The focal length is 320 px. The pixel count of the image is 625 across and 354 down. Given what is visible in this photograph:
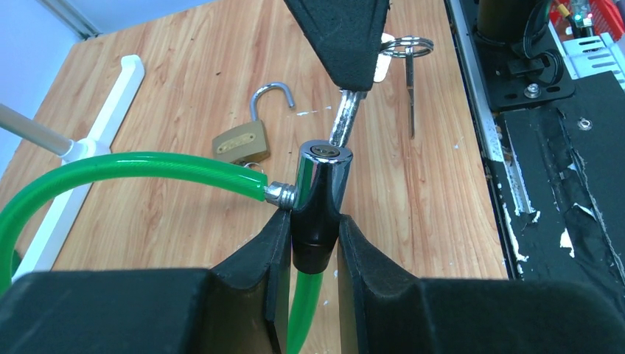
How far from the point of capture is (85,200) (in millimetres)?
429

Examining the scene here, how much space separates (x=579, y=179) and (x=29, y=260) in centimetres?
58.5

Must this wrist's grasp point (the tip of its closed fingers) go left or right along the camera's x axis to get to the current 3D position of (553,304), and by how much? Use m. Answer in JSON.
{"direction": "right", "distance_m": 0.025}

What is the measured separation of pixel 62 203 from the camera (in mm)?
410

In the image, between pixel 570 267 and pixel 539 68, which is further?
pixel 539 68

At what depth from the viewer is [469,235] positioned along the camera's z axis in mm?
264

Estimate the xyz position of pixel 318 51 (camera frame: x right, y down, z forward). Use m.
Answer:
(0.000, -0.041, 0.102)

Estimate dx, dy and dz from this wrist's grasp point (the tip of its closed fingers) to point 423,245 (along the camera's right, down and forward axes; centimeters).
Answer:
(9.1, 3.7, 12.3)

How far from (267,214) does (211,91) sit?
0.732 ft

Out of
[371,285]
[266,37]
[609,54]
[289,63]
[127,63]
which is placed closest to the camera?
[371,285]

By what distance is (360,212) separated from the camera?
0.302 meters

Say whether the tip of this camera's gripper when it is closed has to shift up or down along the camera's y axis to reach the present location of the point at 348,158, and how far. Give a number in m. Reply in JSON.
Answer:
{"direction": "up", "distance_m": 0.026}

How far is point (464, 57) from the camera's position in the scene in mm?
345

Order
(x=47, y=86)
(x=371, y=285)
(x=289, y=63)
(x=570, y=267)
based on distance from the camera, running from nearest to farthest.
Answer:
(x=371, y=285), (x=570, y=267), (x=289, y=63), (x=47, y=86)

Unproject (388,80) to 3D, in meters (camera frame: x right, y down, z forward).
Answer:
(0.080, -0.114, 0.363)

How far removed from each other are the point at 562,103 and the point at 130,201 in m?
0.486

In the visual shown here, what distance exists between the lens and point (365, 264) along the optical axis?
8.6 cm

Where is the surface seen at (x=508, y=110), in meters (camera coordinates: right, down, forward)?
(0.183, -0.066, 0.303)

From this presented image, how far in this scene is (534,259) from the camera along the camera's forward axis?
242mm

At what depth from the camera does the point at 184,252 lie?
34.2cm

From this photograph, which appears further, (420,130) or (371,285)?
(420,130)

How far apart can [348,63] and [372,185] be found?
0.717ft

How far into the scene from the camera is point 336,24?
9.9cm

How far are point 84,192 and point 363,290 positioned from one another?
0.488 m

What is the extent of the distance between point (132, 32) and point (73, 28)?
191 mm

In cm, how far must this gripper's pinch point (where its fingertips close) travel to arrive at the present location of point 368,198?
16.4

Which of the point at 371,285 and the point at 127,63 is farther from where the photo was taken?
the point at 127,63
